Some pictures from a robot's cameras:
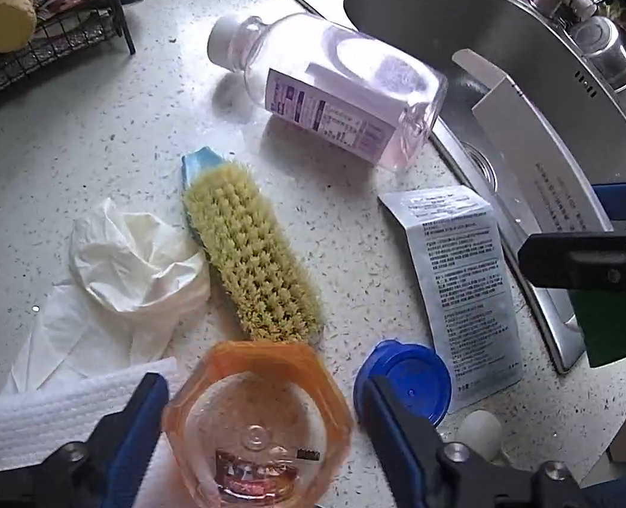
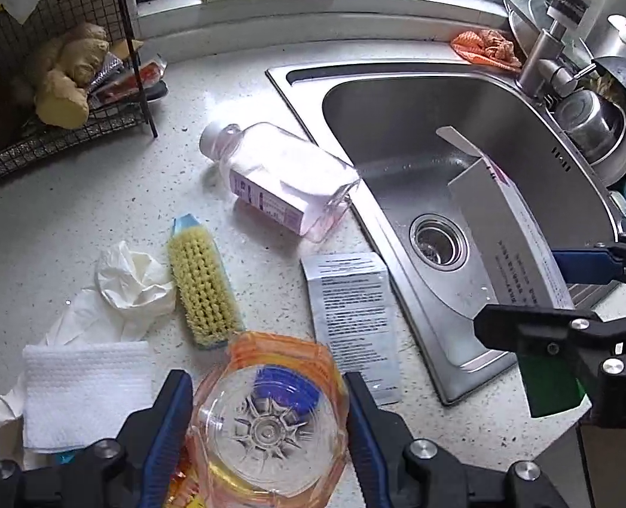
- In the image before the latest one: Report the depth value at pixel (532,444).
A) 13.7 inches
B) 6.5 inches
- B)
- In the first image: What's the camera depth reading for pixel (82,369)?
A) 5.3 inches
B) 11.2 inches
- A)
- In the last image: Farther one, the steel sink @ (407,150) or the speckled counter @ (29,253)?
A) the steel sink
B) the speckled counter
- A)
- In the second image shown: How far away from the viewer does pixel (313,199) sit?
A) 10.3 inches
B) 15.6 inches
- A)
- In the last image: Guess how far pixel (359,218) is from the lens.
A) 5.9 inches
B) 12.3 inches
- B)
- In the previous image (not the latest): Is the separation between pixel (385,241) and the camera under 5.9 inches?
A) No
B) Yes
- A)
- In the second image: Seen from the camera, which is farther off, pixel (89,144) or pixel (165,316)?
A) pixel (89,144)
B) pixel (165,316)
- A)
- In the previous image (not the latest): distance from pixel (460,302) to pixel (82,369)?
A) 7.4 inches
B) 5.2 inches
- A)
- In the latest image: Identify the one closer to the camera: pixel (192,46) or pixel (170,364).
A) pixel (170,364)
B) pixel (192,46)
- A)
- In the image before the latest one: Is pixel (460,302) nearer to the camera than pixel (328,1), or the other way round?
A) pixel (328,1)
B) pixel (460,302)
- B)
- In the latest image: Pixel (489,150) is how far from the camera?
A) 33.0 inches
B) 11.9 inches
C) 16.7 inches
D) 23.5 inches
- D)
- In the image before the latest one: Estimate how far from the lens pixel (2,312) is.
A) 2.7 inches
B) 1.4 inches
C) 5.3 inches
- C)
